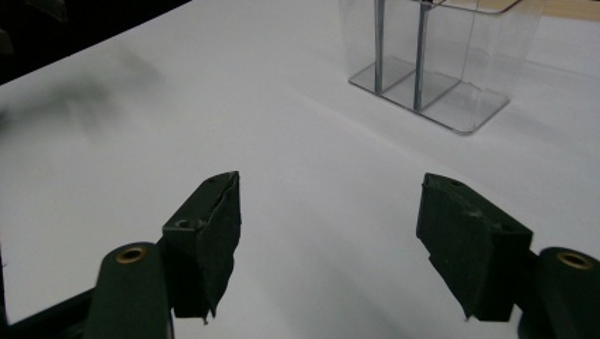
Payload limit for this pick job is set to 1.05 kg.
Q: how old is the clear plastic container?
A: Can't tell its age from the photo.
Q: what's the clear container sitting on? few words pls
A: A plain white surface
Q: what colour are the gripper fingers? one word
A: Black
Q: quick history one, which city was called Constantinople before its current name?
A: Istanbul was formerly called Constantinople.
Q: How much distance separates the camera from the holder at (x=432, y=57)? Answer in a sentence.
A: As far as I can tell, the holder at (x=432, y=57) is 20.1 cm from the camera.
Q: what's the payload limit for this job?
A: The payload limit is 1.05 kg.
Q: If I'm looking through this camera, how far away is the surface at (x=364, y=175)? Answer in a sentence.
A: From the lens, the surface at (x=364, y=175) is about 21.5 cm away.
